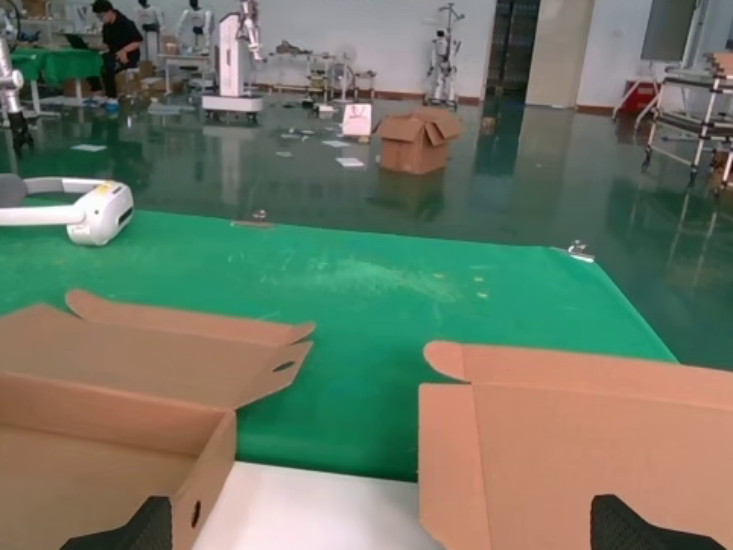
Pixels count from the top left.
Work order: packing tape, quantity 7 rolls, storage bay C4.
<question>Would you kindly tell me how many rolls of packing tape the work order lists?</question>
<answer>7 rolls.</answer>
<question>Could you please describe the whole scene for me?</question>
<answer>Open brown cardboard boxes sit in the foreground by a table with a green covering, and a white headset-like device lies at the left. Behind it is a large room with a shiny dark green floor, robotic equipment, carts and another cardboard box. A person in dark clothing is at the far left.</answer>
<question>Find the depth of the empty box near (60, 423). Round it. Use a full sentence.</question>
<answer>The empty box near (60, 423) appears at a camera distance of 0.5 meters.</answer>
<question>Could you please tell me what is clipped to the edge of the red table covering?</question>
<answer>The covering is green; metal clips are on it.</answer>
<question>please estimate depth for the white headset near (40, 208)
Round it. Use a full sentence.</question>
<answer>The camera is separated from the white headset near (40, 208) by 0.8 meters.</answer>
<question>From where this photo was taken, how far away is pixel (193, 316)? Round it. Tell me briefly.</question>
<answer>Along the camera's viewing axis, pixel (193, 316) is 0.7 meters out.</answer>
